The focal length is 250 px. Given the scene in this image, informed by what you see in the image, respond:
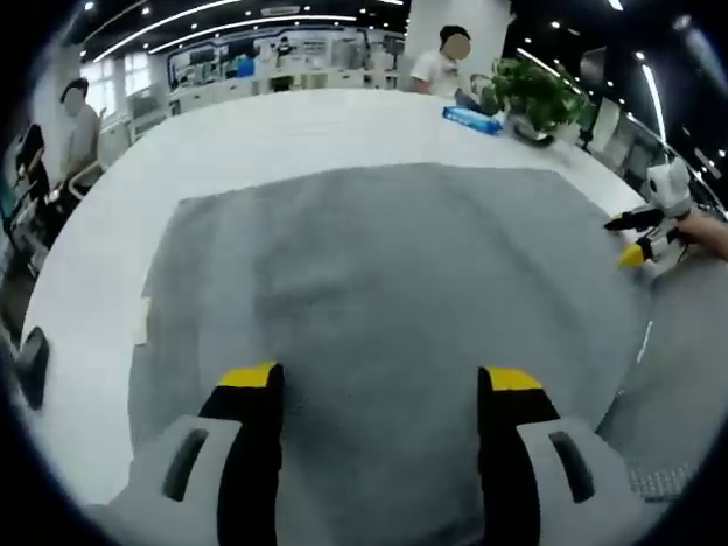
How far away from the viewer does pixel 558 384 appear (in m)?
0.12

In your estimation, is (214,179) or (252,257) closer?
(252,257)

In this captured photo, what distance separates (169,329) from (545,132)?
0.91 metres

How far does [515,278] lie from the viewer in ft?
0.61

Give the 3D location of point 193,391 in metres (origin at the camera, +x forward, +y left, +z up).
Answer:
(0.109, 0.102, -0.071)

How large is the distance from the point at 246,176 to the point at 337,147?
0.481 feet

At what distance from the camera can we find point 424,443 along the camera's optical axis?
105 mm

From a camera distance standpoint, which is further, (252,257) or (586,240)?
(586,240)

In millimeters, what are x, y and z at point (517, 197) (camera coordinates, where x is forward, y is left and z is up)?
(292, -217, 106)

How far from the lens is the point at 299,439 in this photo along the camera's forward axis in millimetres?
103

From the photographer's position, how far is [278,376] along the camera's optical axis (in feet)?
0.33

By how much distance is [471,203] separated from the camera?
10.28 inches

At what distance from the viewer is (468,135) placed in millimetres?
487

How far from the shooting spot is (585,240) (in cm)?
24.8

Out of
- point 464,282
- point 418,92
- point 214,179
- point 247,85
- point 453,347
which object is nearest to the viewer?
point 453,347

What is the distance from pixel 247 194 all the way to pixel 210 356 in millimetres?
181

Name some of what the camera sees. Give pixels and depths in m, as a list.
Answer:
- grey towel [377, 298]: 0.166 m
- white counter [284, 123]: 0.436 m

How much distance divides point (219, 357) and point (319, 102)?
73.6 centimetres
